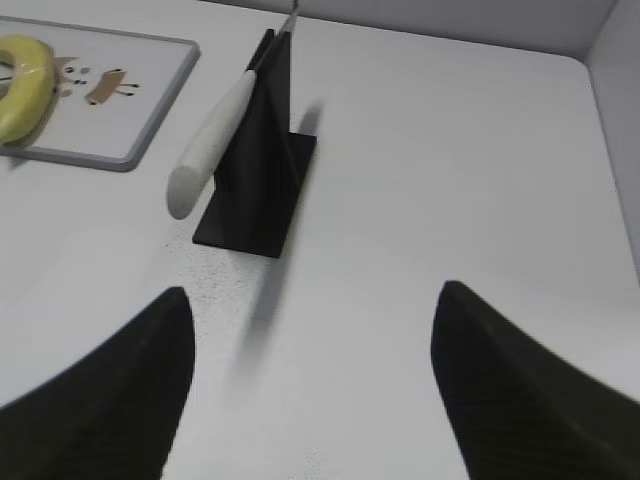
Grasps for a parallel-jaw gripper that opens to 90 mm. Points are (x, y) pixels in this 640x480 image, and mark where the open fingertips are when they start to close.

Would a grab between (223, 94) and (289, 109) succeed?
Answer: Yes

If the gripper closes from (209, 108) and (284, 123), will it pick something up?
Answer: Yes

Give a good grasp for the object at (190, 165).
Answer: [[233, 80], [285, 113]]

